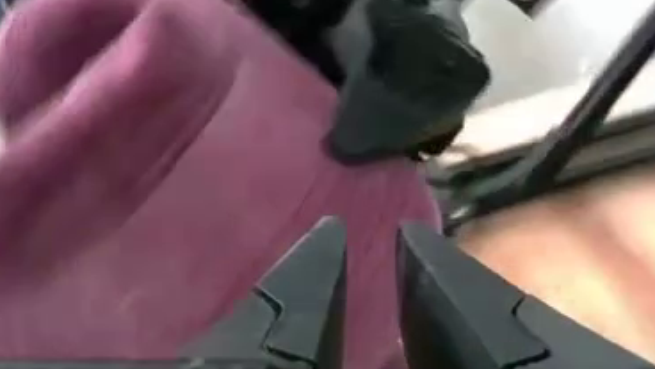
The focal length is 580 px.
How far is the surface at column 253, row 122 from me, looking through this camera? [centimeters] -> About 18.1 cm from the camera.
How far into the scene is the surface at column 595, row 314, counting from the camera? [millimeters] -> It's roughly 444 mm from the lens.
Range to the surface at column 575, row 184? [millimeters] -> Looks like 578 mm.
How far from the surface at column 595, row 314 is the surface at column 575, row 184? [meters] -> About 0.173 m.
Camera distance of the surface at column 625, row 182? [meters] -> Maybe 0.565 m.
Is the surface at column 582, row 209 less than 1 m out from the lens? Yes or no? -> yes
